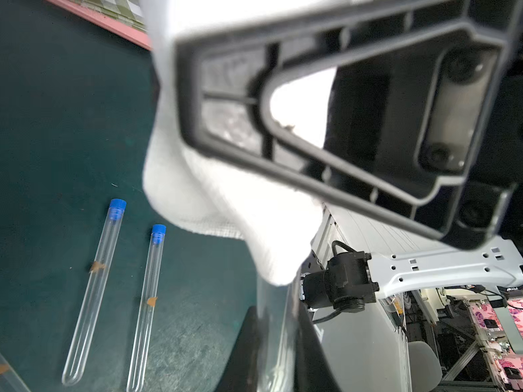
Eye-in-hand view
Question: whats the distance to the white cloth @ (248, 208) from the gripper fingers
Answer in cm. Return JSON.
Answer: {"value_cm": 6.4}

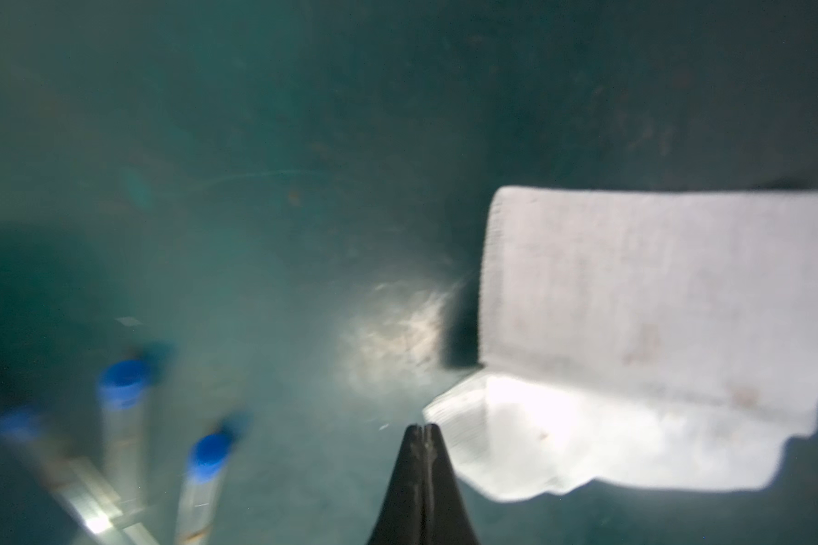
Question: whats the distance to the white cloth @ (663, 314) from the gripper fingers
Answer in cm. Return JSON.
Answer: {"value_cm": 7.2}

